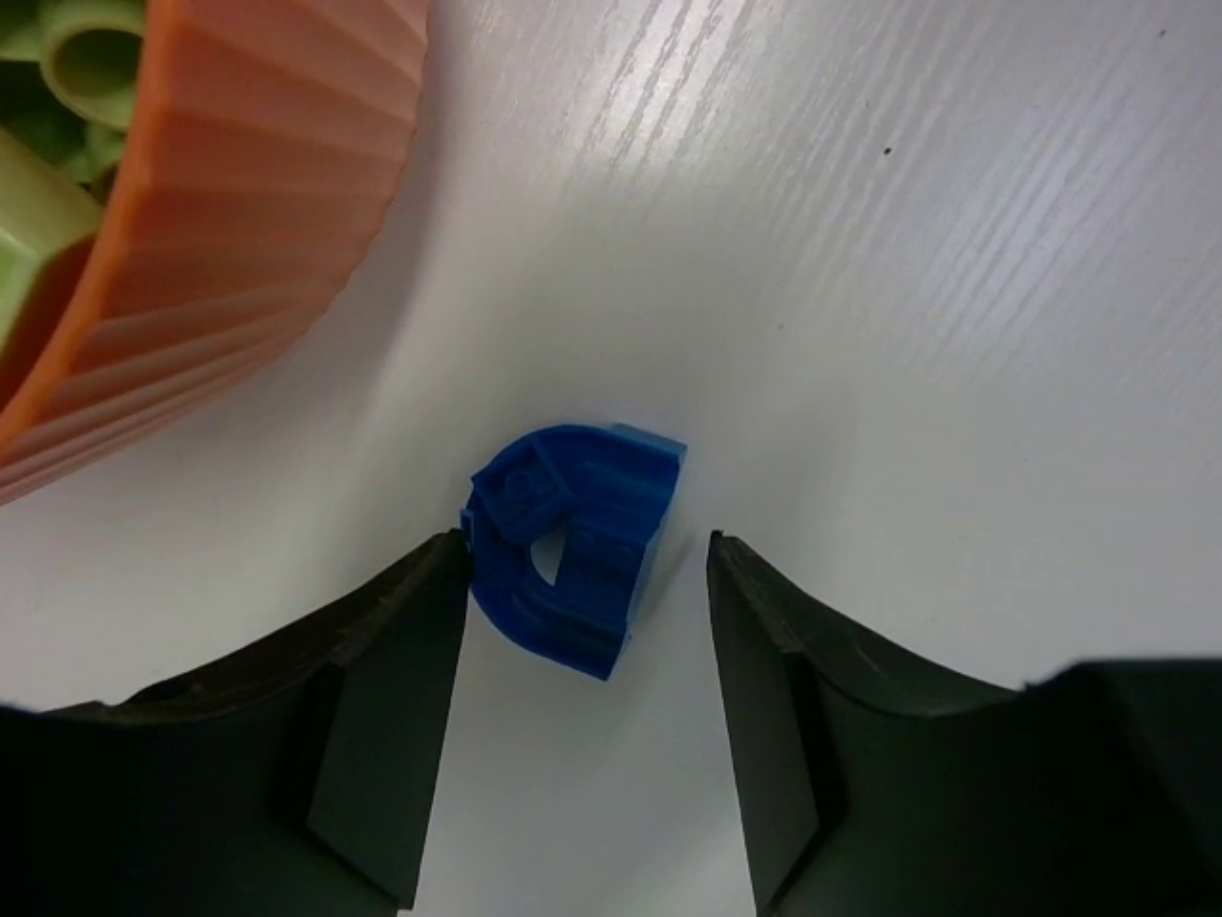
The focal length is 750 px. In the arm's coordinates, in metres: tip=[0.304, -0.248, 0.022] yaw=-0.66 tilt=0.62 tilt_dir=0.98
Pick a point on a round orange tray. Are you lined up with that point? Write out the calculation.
Round orange tray: at (273, 125)
Where the gripper would land if lowered straight down: (584, 551)
Gap right in the picture ≈ -0.022 m
Gap up in the picture ≈ 0.069 m
Picture right, in the arm's axes = (cos(yaw), sin(yaw)) = (cos(-0.66), sin(-0.66)) = (0.790, -0.613)
Picture up, in the arm's axes = (-sin(yaw), cos(yaw)) = (0.613, 0.790)
Move = gap right × picture right + gap up × picture up = -0.022 × (0.790, -0.613) + 0.069 × (0.613, 0.790) = (0.025, 0.068) m
New position = tip + move = (0.304, -0.248) + (0.025, 0.068) = (0.329, -0.180) m
Distance to move = √(0.025² + 0.068²) = 0.072 m
Lined up (within 0.02 m)? 0.072 ≥ 0.02, so no
